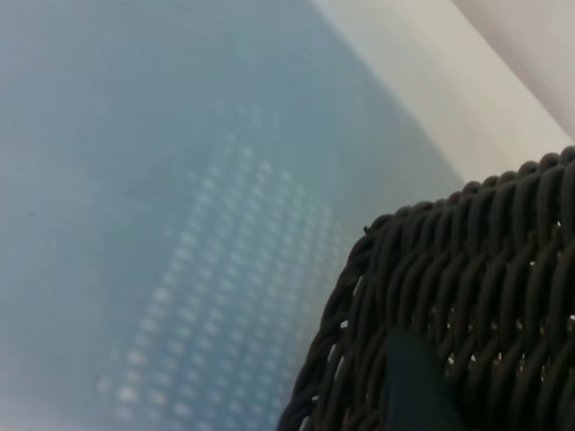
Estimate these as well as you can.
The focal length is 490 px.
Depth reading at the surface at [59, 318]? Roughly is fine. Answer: Around 0.13 m
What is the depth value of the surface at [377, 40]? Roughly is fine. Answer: Around 0.26 m
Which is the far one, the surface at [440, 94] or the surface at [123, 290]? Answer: The surface at [440, 94]
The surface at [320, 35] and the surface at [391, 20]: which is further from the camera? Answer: The surface at [391, 20]
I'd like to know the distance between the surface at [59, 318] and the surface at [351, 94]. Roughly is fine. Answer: Around 0.16 m
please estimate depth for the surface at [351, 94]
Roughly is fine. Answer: Around 0.24 m
